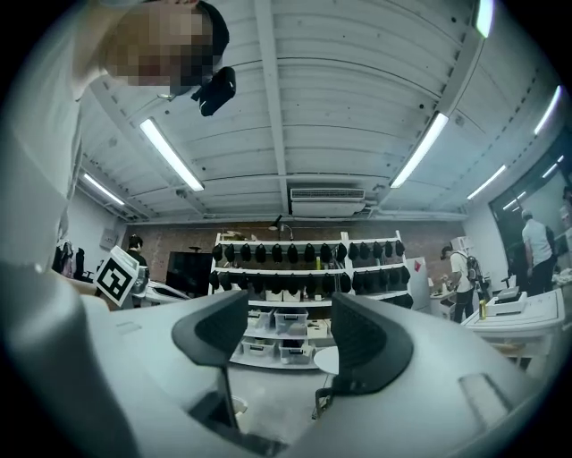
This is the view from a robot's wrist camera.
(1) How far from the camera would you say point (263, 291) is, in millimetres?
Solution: 1736 millimetres.
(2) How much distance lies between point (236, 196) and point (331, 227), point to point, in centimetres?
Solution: 200.5 centimetres.
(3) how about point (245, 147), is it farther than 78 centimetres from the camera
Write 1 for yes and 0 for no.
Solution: 1
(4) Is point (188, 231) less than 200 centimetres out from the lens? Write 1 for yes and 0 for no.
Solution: 0
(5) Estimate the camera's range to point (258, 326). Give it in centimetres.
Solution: 149.5 centimetres.
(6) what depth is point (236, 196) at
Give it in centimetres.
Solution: 257.1 centimetres.
